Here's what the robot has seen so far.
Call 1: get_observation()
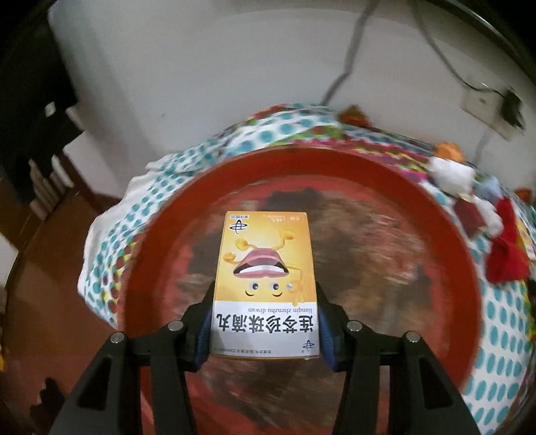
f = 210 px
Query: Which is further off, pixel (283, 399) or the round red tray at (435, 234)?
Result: round red tray at (435, 234)
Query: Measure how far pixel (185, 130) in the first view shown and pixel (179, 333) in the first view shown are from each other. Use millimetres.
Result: 589
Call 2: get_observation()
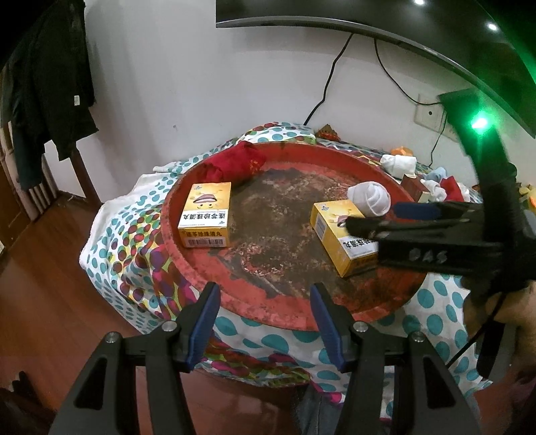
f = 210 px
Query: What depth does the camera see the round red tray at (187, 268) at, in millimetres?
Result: 150
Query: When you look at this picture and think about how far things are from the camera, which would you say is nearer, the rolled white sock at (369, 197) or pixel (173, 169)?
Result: rolled white sock at (369, 197)
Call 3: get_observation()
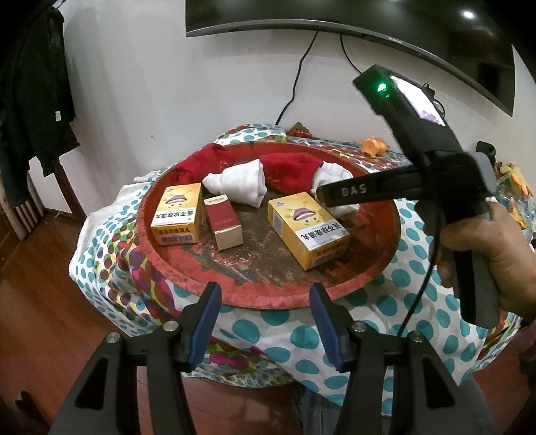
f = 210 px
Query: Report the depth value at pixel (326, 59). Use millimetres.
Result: 367
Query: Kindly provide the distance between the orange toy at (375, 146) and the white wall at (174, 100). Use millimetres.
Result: 594
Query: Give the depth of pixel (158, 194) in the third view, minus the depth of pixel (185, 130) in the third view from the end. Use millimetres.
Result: -262
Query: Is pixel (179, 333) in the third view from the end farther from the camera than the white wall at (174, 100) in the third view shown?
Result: no
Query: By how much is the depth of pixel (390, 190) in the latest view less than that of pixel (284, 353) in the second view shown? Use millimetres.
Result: 36
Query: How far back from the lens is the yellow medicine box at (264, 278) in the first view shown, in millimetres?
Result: 101
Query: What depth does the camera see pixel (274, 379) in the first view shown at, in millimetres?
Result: 125
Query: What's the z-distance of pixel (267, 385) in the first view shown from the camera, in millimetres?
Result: 123
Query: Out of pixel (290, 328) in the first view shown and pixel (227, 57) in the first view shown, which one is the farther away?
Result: pixel (227, 57) in the first view shown
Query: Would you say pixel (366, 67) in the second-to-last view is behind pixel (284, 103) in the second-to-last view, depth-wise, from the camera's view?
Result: no
